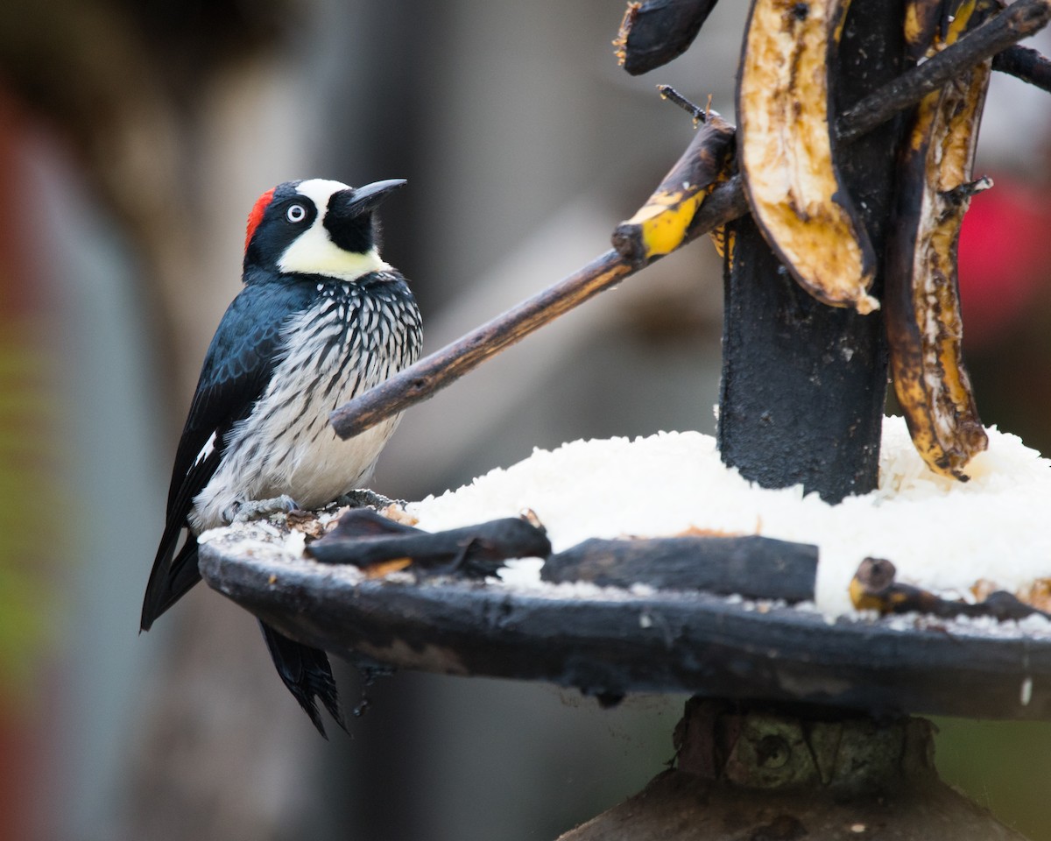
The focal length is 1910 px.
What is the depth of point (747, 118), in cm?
42.7
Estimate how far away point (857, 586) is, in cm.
38.9
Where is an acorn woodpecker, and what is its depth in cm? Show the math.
Pixel: (289, 389)
Edges: (285, 683), (340, 183)
Size in the image = √((340 − 285)² + (683 − 183)²) = 503 px
Actual size ≈ 17.5 cm
Distance from the camera = focal length × actual size / size in the image = 1910 × 17.5 / 503 = 66.5 cm
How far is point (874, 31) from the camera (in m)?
0.448
